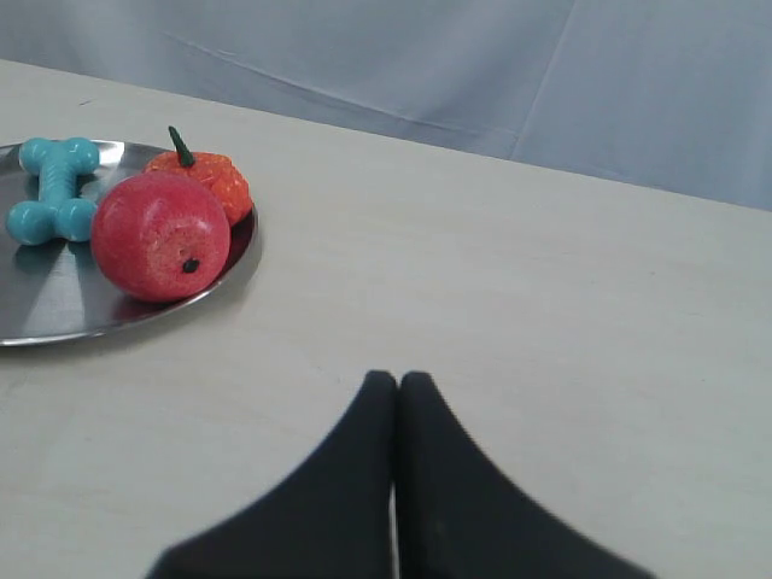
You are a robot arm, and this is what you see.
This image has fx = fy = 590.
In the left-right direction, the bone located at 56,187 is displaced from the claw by 24.0 centimetres to the left.
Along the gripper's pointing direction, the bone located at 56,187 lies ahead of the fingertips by 33.5 centimetres.
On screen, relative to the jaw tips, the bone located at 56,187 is higher.
